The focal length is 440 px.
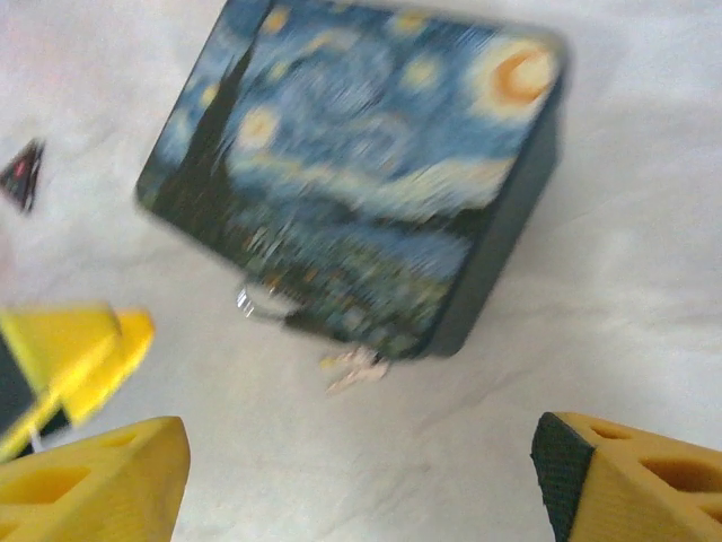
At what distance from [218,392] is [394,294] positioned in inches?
6.47

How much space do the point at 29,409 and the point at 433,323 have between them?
0.473ft

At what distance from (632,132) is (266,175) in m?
0.17

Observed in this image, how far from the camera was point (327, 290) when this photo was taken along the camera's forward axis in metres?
0.17

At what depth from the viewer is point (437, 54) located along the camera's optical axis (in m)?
0.17

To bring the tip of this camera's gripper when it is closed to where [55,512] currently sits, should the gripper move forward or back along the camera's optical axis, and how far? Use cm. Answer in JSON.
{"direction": "back", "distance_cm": 3.5}

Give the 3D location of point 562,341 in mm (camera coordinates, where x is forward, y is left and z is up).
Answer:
(199, -93, -31)

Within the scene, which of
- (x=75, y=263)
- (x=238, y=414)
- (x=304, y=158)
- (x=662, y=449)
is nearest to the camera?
(x=662, y=449)

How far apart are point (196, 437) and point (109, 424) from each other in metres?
0.08

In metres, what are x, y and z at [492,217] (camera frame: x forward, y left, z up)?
(0.148, -0.046, 0.018)

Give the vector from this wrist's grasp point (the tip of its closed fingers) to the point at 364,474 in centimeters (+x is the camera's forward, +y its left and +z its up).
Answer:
(13.2, -0.3, -6.8)

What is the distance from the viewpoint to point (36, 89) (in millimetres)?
428

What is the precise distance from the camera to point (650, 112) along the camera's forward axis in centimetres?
20.2

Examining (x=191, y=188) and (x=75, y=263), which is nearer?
(x=191, y=188)

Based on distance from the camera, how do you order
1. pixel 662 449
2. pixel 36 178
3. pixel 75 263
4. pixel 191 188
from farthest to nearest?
pixel 36 178 → pixel 75 263 → pixel 191 188 → pixel 662 449

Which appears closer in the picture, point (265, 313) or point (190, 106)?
point (190, 106)

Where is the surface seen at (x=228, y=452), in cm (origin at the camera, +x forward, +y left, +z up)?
(26.0, 7.5, -10.6)

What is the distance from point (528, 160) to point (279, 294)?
4.13 inches

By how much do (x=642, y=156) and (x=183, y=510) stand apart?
1.025 feet

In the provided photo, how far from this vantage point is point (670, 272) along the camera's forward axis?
0.19 meters

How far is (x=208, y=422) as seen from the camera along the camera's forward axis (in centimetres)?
27.0

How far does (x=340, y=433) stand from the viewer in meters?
0.23

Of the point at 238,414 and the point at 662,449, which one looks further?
the point at 238,414

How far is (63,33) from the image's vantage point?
0.43 metres

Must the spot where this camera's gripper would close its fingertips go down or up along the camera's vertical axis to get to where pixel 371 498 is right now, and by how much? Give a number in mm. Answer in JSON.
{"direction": "down", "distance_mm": 78}

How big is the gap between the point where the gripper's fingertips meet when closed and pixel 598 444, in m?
0.04

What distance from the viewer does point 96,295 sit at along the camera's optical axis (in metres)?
0.33
